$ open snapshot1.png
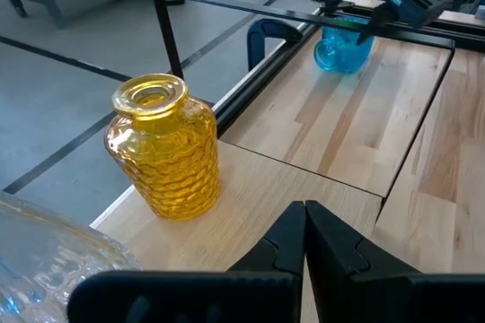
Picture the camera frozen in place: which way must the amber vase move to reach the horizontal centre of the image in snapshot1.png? Right
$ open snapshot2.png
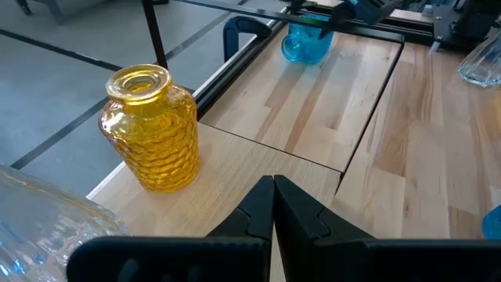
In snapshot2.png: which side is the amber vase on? Left
